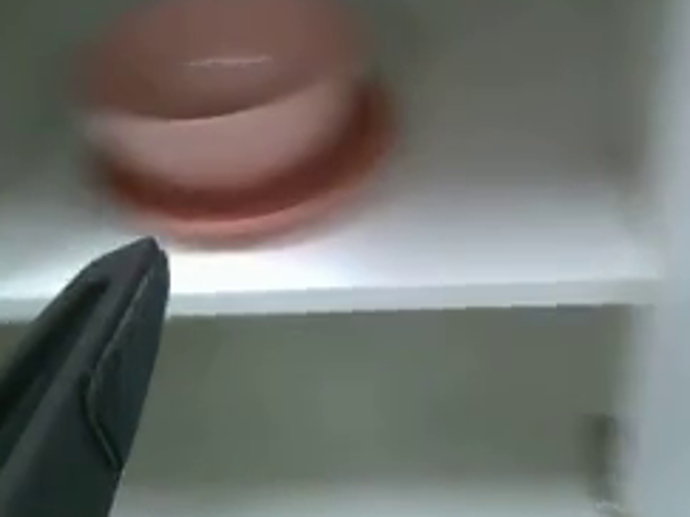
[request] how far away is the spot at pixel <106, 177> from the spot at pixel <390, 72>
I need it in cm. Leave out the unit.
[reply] 17.5
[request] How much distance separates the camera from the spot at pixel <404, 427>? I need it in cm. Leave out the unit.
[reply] 69.1
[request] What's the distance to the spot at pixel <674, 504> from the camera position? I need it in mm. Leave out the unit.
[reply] 406
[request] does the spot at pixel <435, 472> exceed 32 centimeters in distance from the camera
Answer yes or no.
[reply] Yes.
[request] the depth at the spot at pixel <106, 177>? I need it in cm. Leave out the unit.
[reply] 50.7
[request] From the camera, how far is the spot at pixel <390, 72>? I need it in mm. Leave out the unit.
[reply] 557
